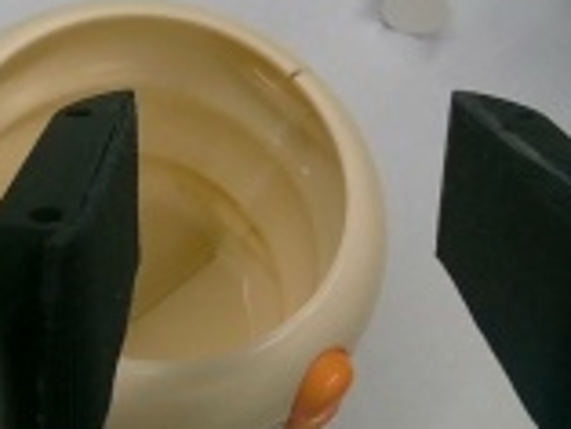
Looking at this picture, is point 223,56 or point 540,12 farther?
point 540,12

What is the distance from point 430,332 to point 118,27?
15.1cm

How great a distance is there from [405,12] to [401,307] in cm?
12.1

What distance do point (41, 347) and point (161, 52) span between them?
11.4 centimetres

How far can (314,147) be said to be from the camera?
0.178 meters

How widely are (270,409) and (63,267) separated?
7.9cm

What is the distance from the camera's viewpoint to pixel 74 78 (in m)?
0.178

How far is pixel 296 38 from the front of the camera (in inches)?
12.14

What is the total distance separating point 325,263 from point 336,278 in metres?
0.015

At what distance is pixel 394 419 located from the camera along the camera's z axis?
249 mm

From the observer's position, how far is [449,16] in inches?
12.32

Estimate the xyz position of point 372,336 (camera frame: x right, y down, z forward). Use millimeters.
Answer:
(28, 39, 260)

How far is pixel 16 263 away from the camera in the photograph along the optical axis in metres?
0.077

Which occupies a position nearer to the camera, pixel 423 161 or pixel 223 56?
pixel 223 56

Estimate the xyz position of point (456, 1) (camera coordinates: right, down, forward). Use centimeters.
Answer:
(7.4, -9.3, 34.2)

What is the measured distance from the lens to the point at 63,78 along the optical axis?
0.176 m

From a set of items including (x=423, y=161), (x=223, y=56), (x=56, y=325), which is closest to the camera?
(x=56, y=325)

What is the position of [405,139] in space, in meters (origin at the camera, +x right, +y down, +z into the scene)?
(0.045, -0.029, 0.300)

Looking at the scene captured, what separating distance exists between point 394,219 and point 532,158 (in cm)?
19.7

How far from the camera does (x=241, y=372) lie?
0.141 metres

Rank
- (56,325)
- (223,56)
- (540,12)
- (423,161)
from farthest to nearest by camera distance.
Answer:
1. (540,12)
2. (423,161)
3. (223,56)
4. (56,325)

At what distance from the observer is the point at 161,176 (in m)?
0.216
